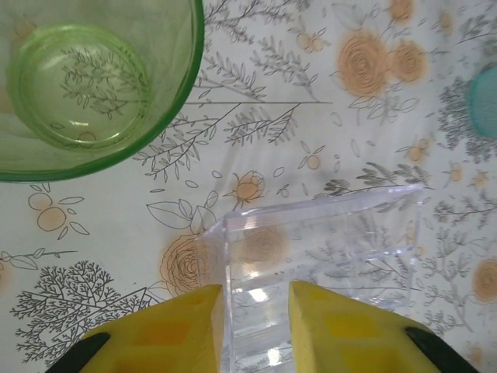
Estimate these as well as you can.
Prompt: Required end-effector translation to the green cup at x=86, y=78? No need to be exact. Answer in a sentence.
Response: The three-part move needed to put the fingertips on the green cup at x=86, y=78 is 3 inches to the left, 2 inches up and 4 inches forward.

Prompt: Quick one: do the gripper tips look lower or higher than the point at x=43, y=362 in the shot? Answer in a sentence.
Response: In the shot, the gripper tips appear higher than the point at x=43, y=362.

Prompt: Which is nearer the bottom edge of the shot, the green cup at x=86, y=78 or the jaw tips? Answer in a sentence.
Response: The jaw tips are closer to the bottom edge than the green cup at x=86, y=78.

